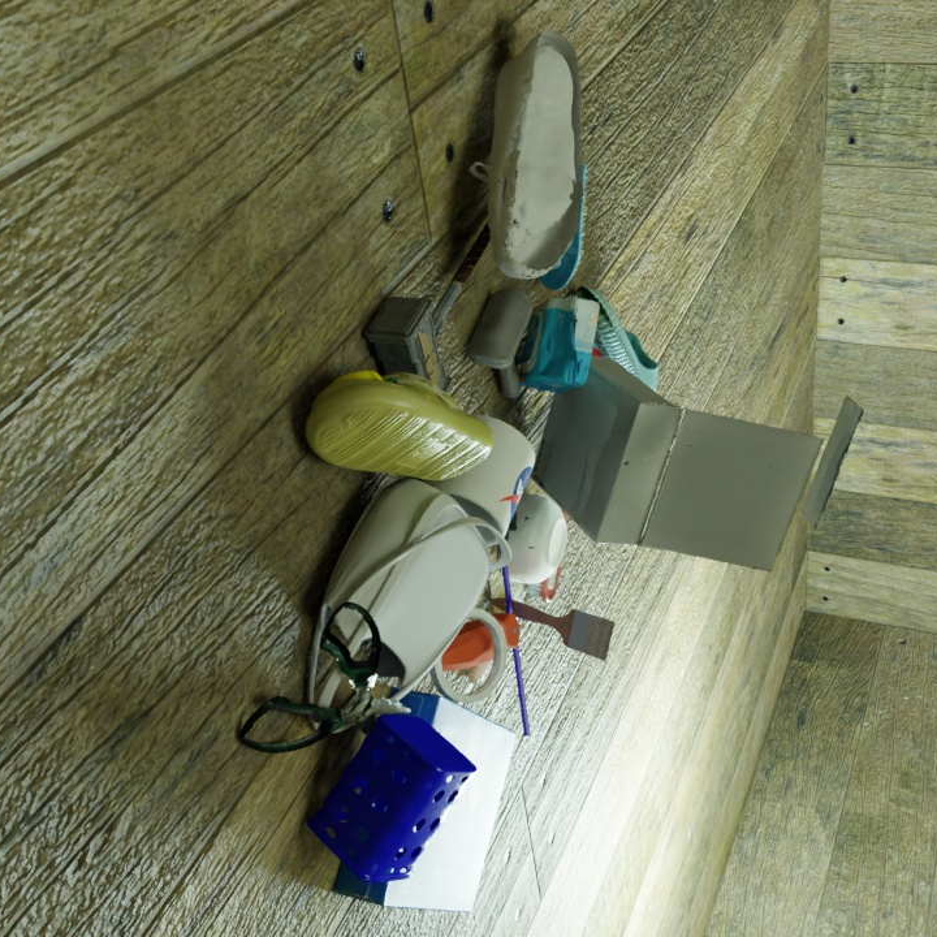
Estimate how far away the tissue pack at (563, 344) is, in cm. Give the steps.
Opposite edges: (571, 295), (549, 391)
Actual size across the line of sight ≈ 10.4 cm
Size in the image = sqrt((571 - 549)^2 + (391 - 295)^2) = 98 px
Focal length ≈ 1190 px
Distance from the camera = focal length * actual size / size in the image = 1190 * 10.4 / 98 = 126.3 cm
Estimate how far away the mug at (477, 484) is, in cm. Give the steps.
Opposite edges: (521, 432), (467, 512)
Actual size across the line of sight ≈ 9.2 cm
Size in the image = sqrt((521 - 467)^2 + (512 - 432)^2) = 97 px
Distance from the camera = focal length * actual size / size in the image = 1190 * 9.2 / 97 = 112.9 cm
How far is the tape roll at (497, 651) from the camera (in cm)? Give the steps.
Opposite edges: (500, 623), (447, 698)
Actual size across the line of sight ≈ 9.0 cm
Size in the image = sqrt((500 - 447)^2 + (698 - 623)^2) = 92 px
Distance from the camera = focal length * actual size / size in the image = 1190 * 9.0 / 92 = 116.4 cm
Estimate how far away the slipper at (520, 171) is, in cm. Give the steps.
Opposite edges: (527, 45), (535, 279)
Actual size across the line of sight ≈ 22.2 cm
Size in the image = sqrt((535 - 527)^2 + (279 - 45)^2) = 234 px
Distance from the camera = focal length * actual size / size in the image = 1190 * 22.2 / 234 = 112.9 cm
